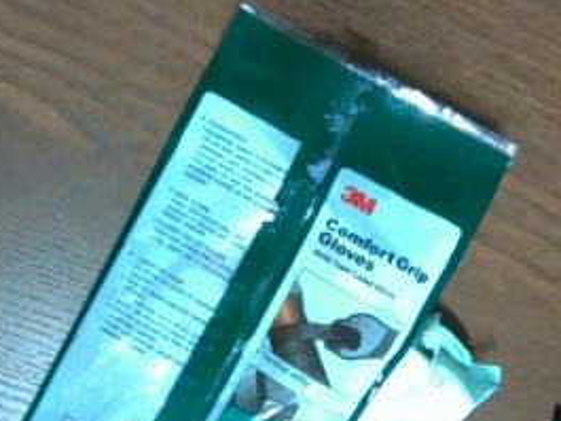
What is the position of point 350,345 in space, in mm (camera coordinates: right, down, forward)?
(29, 57, 296)

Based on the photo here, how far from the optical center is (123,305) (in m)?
0.309

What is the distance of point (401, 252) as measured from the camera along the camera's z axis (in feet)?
0.978

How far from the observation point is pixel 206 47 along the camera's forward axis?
0.312 m

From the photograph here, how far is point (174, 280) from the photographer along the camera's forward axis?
30.7 cm

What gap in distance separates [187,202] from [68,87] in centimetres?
7.5

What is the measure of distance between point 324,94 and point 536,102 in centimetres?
10.7

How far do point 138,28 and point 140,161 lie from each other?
0.061m

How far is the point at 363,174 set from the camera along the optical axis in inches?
11.80

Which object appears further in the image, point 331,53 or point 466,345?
point 466,345

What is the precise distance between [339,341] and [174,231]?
87 millimetres

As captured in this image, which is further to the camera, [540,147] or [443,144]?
[540,147]

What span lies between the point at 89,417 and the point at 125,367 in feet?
0.092

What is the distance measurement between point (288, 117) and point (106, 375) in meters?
0.141

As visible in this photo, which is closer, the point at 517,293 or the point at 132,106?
the point at 132,106

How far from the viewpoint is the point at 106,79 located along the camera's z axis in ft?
1.015

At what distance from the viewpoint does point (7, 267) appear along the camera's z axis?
313mm

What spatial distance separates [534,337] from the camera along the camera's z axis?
1.120 feet

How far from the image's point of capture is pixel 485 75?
0.327 metres

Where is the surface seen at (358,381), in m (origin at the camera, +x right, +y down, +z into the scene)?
(0.033, 0.073, 0.298)

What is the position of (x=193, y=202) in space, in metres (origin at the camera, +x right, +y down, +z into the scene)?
(-0.039, -0.004, 0.307)
